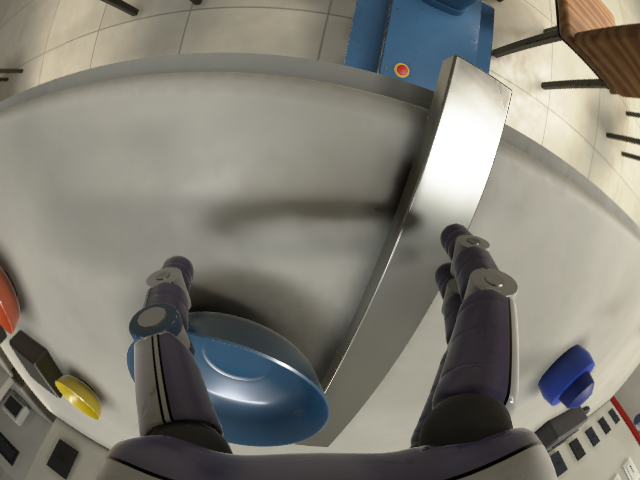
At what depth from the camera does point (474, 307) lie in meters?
0.060

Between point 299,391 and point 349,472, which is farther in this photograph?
point 299,391

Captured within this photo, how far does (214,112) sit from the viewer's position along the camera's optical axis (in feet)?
0.450

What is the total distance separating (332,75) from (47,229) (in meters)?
0.322

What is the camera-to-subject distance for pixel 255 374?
0.716 feet

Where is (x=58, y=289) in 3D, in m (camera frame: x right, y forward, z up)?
(-0.322, 0.191, -0.061)

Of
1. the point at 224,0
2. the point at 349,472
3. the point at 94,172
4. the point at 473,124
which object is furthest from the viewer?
the point at 224,0

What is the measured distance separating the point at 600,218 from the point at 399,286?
0.928 ft

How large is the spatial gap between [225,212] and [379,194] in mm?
103

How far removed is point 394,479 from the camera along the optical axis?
0.071 feet

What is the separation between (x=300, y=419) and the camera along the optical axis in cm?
19.8

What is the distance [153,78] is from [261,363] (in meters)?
0.251

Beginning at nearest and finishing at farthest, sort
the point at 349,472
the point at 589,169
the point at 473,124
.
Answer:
the point at 349,472
the point at 473,124
the point at 589,169

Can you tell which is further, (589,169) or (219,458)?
(589,169)

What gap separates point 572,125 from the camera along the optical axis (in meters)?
0.853

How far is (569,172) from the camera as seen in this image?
0.602 ft

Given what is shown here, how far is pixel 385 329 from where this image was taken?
0.599 ft

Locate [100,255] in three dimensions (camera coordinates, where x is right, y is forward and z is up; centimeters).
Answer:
(-20.3, 17.4, -1.4)

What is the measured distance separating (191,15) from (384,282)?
4.154 ft

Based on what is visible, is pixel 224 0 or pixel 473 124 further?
pixel 224 0

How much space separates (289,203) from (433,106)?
0.111m

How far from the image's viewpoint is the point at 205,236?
16.9 centimetres

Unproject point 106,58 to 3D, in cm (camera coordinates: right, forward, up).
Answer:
(-105.3, 70.7, 89.5)
